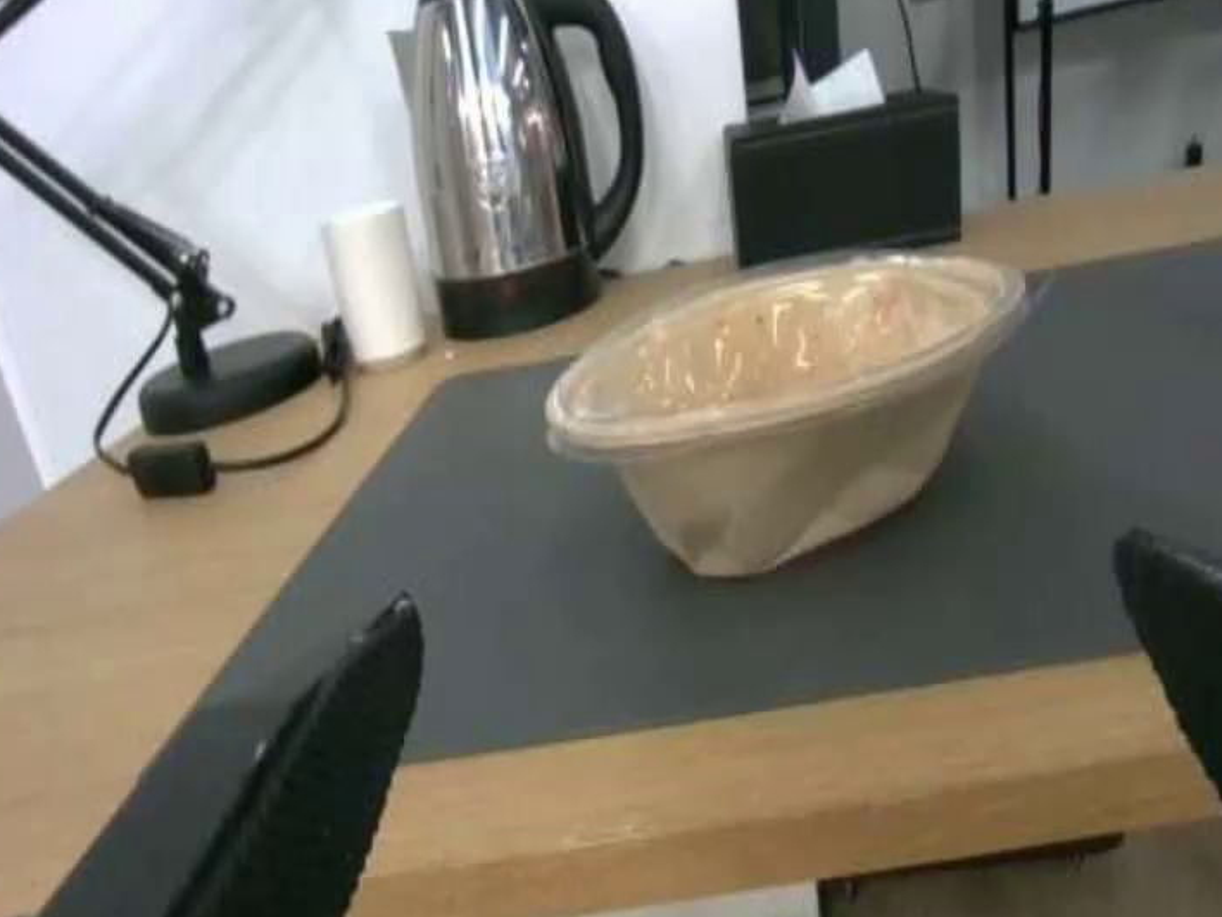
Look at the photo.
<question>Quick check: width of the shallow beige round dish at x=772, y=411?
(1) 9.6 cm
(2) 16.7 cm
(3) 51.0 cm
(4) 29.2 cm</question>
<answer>(2)</answer>
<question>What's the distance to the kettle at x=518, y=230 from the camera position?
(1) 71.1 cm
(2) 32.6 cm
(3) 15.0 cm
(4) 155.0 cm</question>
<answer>(1)</answer>
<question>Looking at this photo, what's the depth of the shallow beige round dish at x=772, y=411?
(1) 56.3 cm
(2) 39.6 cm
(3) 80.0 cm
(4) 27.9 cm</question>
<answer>(4)</answer>
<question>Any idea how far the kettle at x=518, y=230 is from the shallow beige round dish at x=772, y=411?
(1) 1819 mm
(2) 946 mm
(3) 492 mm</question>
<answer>(3)</answer>
